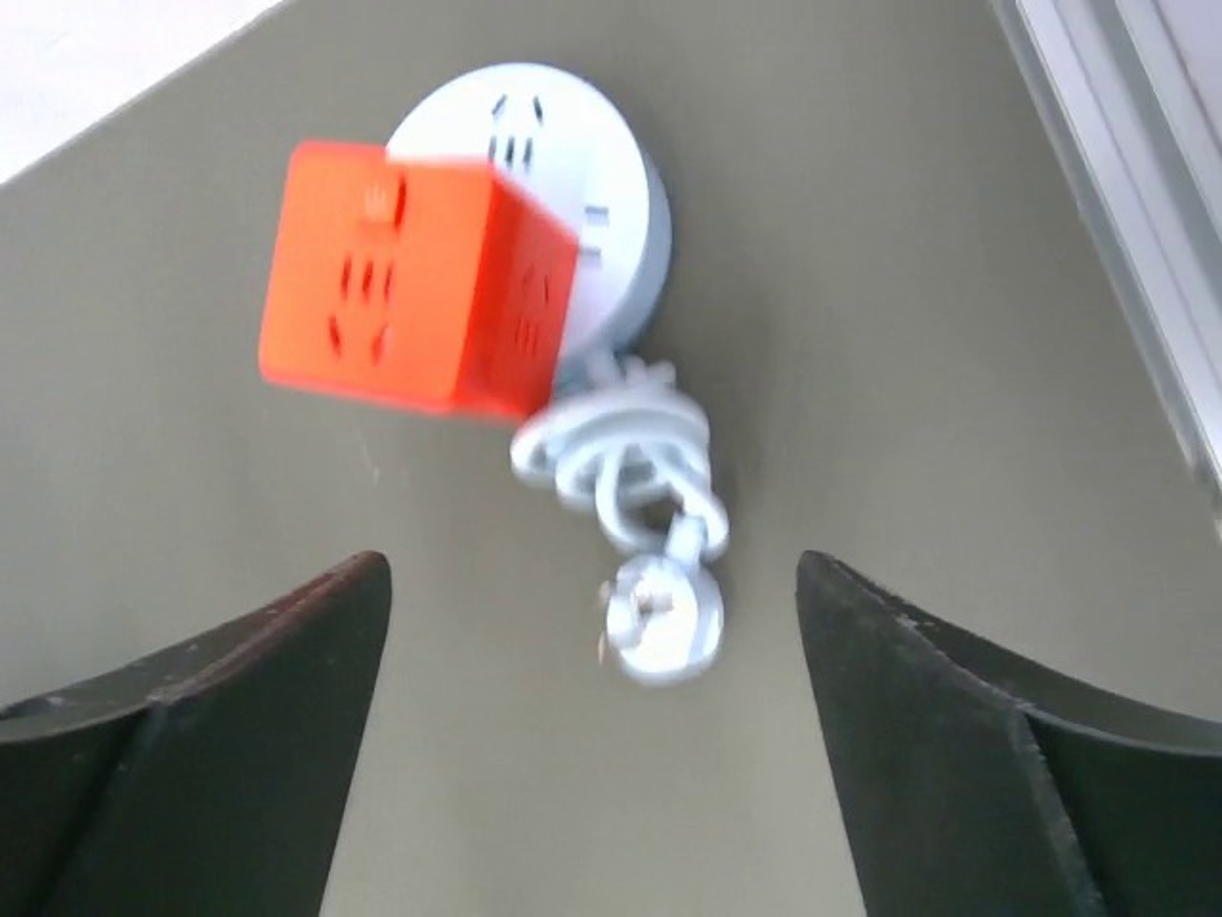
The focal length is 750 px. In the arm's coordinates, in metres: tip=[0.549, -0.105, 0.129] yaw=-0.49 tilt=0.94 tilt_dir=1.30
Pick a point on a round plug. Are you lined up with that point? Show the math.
Round plug: pixel (663, 616)
Where the gripper would land, going straight down: (677, 538)
Error right in the image ≈ -0.005 m
Error up in the image ≈ -0.024 m
Image right, in the arm's axes = (cos(yaw), sin(yaw)) = (cos(-0.49), sin(-0.49)) = (0.882, -0.471)
Image up, in the arm's axes = (-sin(yaw), cos(yaw)) = (0.471, 0.882)
Move = error right * image right + error up * image up = -0.005 * (0.882, -0.471) + (-0.024) * (0.471, 0.882) = (-0.016, -0.019) m
New position = tip + move = (0.549, -0.105) + (-0.016, -0.019) = (0.533, -0.124) m
Distance to move = sqrt((-0.016)^2 + (-0.019)^2) = 0.025 m
Lined up (within 0.02 m)? 0.025 >= 0.02, so no
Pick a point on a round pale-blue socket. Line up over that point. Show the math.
Round pale-blue socket: pixel (573, 163)
Where the gripper would land, going straight down: (677, 538)
Error right in the image ≈ -0.027 m
Error up in the image ≈ 0.112 m
Image right, in the arm's axes = (cos(yaw), sin(yaw)) = (cos(-0.49), sin(-0.49)) = (0.882, -0.471)
Image up, in the arm's axes = (-sin(yaw), cos(yaw)) = (0.471, 0.882)
Move = error right * image right + error up * image up = -0.027 * (0.882, -0.471) + 0.112 * (0.471, 0.882) = (0.029, 0.112) m
New position = tip + move = (0.549, -0.105) + (0.029, 0.112) = (0.578, 0.007) m
Distance to move = sqrt(0.029^2 + 0.112^2) = 0.116 m
Lined up before moving (within 0.02 m)? 0.116 >= 0.02, so no
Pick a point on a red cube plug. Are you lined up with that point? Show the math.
Red cube plug: pixel (411, 281)
Where the gripper would land, going straight down: (677, 538)
Error right in the image ≈ -0.049 m
Error up in the image ≈ 0.064 m
Image right, in the arm's axes = (cos(yaw), sin(yaw)) = (cos(-0.49), sin(-0.49)) = (0.882, -0.471)
Image up, in the arm's axes = (-sin(yaw), cos(yaw)) = (0.471, 0.882)
Move = error right * image right + error up * image up = -0.049 * (0.882, -0.471) + 0.064 * (0.471, 0.882) = (-0.013, 0.080) m
New position = tip + move = (0.549, -0.105) + (-0.013, 0.080) = (0.536, -0.025) m
Distance to move = sqrt((-0.013)^2 + 0.080^2) = 0.081 m
Lined up (within 0.02 m)? 0.081 >= 0.02, so no
